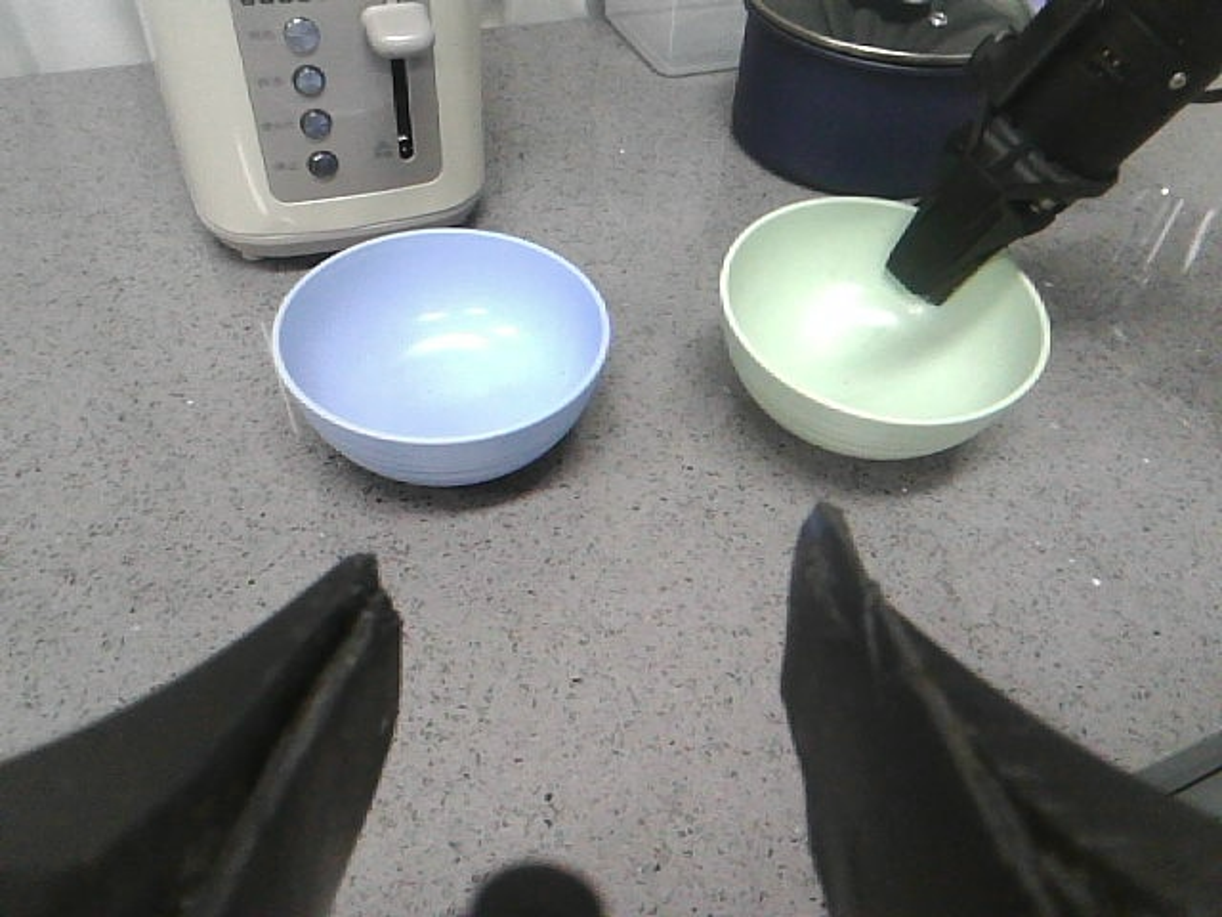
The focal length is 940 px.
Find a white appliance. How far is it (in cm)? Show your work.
Location: (329, 115)
Opposite edges: (173, 129), (480, 118)
Size in pixels = sqrt((480 - 173)**2 + (129 - 118)**2) = 307 px
Real size ~ 14.2 cm
Depth = focal length * real size / size in pixels = 940 * 14.2 / 307 = 43.5 cm
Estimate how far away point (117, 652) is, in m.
0.331
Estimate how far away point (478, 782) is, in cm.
30.6
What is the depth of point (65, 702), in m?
0.317
